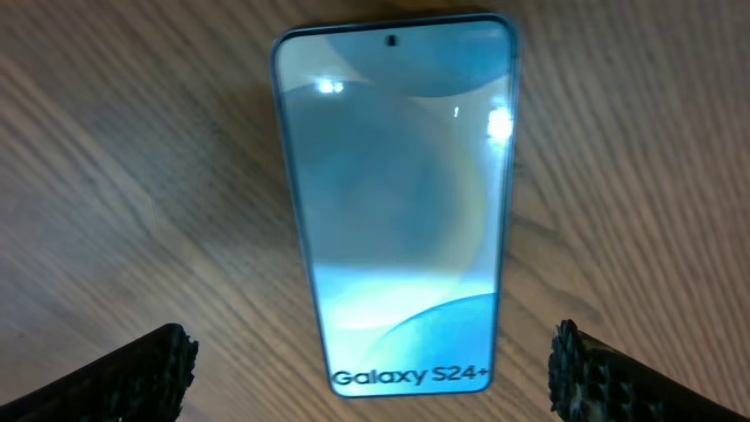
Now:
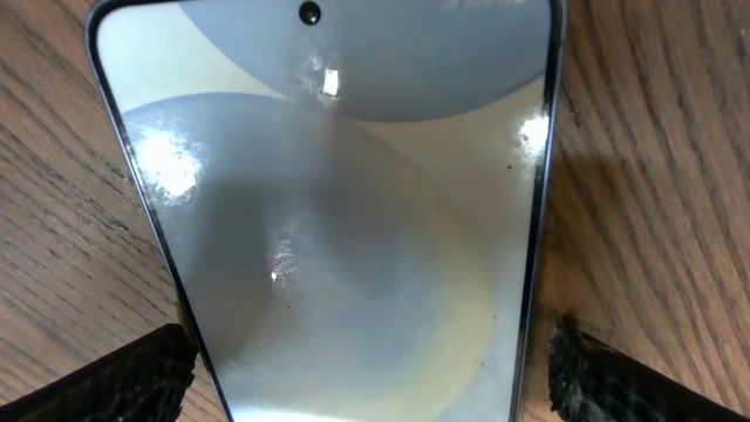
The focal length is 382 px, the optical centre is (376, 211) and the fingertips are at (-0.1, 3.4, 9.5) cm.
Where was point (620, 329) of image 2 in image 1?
[560, 231]
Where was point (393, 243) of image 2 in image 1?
[426, 171]
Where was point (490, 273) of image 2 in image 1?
[481, 187]
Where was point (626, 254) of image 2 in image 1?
[561, 179]
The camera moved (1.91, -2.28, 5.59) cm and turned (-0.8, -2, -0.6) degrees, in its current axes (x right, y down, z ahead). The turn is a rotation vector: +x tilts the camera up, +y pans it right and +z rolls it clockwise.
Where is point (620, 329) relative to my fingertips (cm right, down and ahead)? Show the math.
In image 1: (560, 231)
Lens distortion: small
With the camera's turn undone = (560, 231) rotated by (0.8, 2, 0.6) degrees = (576, 228)
Disparity in y = 228 − 329 = -101 px
Pixels from centre = 228 − 211 = 17 px
Depth = (focal length × move down − pixels from centre × move ahead) / disparity = (382 × (-2.28) − 17 × 5.59) / (-101) = (-870.96 − 95.03) / (-101) = -965.99 / (-101) = 9.6 cm
Right of the camera = (x − centre x) × depth / focal length = (620 − 376) × 9.6 / 382 = 6.1 cm
Down from the camera = (y − centre y) × depth / focal length = (329 − 211) × 9.6 / 382 = 3.0 cm
From the fingertips = (right, down, depth) − fingertips = (6.1, 3.0, 9.6) − (-0.1, 3.4, 9.5) = (6.2, -0.4, 0.1) cm
Between the fingers? no
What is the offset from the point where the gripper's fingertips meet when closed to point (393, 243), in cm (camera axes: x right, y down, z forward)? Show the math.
In image 1: (426, 171)
Lens distortion: small
With the camera's turn undone = (426, 171) rotated by (0.8, 2, 0.6) degrees = (440, 166)
Disparity in y = 166 − 243 = -77 px
Pixels from centre = 166 − 211 = -45 px
Depth = (focal length × move down − pixels from centre × move ahead) / disparity = (382 × (-2.28) − (-45) × 5.59) / (-77) = (-870.96 − (-251.55)) / (-77) = -619.41 / (-77) = 8.0 cm
Right of the camera = (x − centre x) × depth / focal length = (393 − 376) × 8.0 / 382 = 0.4 cm
Down from the camera = (y − centre y) × depth / focal length = (243 − 211) × 8.0 / 382 = 0.7 cm
From the fingertips = (right, down, depth) − fingertips = (0.4, 0.7, 8.0) − (-0.1, 3.4, 9.5) = (0.5, -2.7, -1.5) cm
Between the fingers? no
